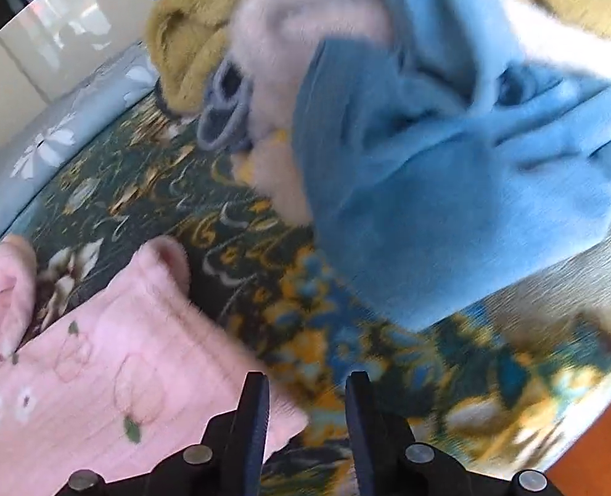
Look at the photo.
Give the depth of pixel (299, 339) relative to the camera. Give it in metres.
0.172 metres from the camera.
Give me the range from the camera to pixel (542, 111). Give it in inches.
Around 6.0 inches.
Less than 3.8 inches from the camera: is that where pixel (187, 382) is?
No.
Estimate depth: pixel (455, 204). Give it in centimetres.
I'd say 12.5 centimetres.
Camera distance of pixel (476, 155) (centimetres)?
12.4 centimetres, roughly.
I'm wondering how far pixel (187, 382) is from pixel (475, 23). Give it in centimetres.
About 18.6 centimetres, straight-line.
